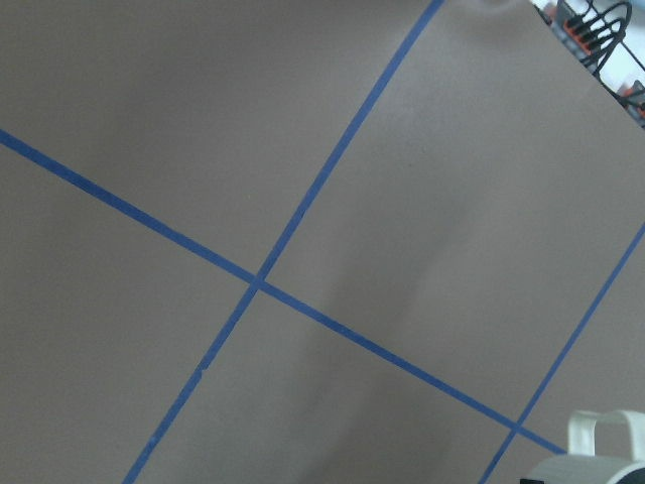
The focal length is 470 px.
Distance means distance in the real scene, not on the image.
Straight-line distance, the point at <418, 296> to the point at <329, 203>: 15.3cm.
Along the camera's viewing axis, the point at <436, 23> is 46.0cm out.
The distance separating the point at <429, 432> and the point at <550, 167> is roughly 34.4cm.
The estimated depth of the point at <418, 296> from the camera is 52.3cm.
The depth of the point at <329, 203> is 46.8cm.
The point at <36, 442> is at a depth of 43.6cm.
